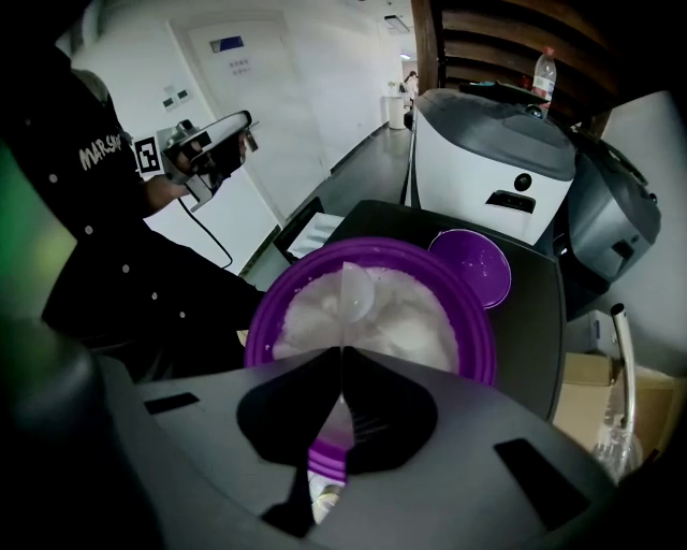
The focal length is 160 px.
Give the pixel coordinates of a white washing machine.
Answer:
(490,161)

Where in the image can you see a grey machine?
(623, 220)

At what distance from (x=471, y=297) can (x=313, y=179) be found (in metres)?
2.188

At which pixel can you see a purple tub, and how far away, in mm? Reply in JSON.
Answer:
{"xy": [266, 315], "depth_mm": 123}

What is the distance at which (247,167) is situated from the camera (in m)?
1.138

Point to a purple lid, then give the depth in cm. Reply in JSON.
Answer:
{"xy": [469, 269], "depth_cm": 24.5}

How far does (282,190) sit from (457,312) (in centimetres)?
184.8

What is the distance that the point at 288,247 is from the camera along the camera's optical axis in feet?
1.444

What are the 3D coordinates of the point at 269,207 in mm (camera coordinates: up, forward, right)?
(633, 1511, -740)

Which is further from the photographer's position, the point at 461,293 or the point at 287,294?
the point at 287,294

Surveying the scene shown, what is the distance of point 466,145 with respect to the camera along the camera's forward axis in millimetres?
266

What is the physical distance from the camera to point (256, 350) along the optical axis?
4.39 inches

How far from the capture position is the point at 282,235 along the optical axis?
0.427 metres

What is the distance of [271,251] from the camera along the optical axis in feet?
5.245

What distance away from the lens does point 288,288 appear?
0.135m

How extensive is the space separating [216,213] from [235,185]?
0.930 feet

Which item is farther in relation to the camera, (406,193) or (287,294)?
(406,193)

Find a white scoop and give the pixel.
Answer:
(354,293)

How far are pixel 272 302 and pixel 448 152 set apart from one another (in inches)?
19.48

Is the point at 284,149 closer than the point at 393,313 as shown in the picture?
No

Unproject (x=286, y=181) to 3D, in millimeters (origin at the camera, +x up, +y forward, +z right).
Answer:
(946, 1547, -602)

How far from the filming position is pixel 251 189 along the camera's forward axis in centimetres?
127.0

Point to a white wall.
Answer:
[141,74]
